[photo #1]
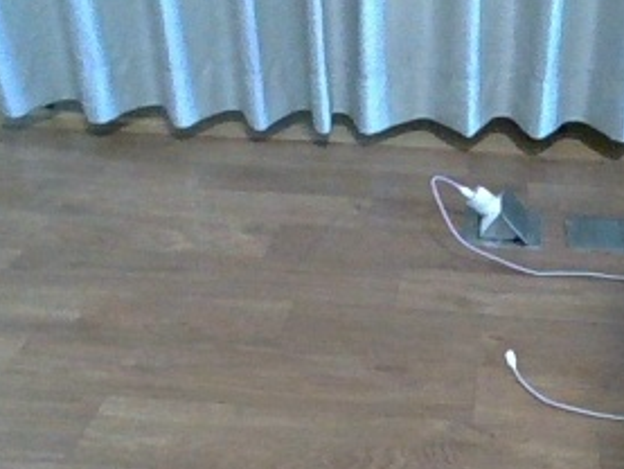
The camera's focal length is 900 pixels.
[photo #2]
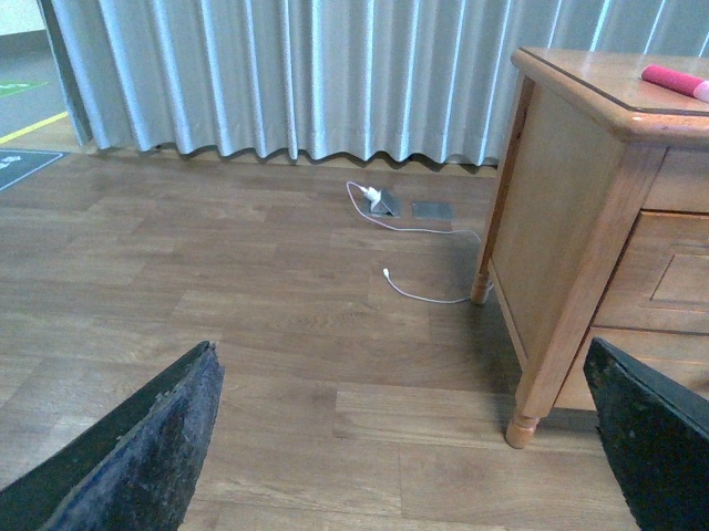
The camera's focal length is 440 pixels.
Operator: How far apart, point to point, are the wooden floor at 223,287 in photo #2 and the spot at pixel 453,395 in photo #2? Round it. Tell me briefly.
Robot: About 0.6 m.
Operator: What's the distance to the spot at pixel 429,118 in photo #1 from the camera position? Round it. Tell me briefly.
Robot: About 1.7 m from the camera.
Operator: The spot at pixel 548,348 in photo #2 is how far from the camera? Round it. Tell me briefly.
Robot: Looks like 0.5 m.
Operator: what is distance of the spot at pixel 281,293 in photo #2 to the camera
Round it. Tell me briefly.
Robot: Roughly 1.0 m from the viewpoint.
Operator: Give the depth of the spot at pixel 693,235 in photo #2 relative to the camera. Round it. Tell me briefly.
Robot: Somewhere near 0.4 m.
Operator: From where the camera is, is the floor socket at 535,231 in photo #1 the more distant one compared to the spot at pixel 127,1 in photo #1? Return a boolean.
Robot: False
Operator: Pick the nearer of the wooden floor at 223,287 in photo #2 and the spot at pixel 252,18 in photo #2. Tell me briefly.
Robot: The wooden floor at 223,287 in photo #2 is closer.
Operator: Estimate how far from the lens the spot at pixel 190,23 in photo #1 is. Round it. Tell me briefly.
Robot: Estimated at 1.7 m.
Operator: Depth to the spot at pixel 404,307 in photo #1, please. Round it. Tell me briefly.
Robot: 1.2 m from the camera.
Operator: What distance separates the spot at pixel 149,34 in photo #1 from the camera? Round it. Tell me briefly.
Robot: Roughly 1.7 m from the viewpoint.
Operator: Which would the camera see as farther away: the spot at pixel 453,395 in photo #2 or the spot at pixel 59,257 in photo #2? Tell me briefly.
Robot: The spot at pixel 59,257 in photo #2 is further away.
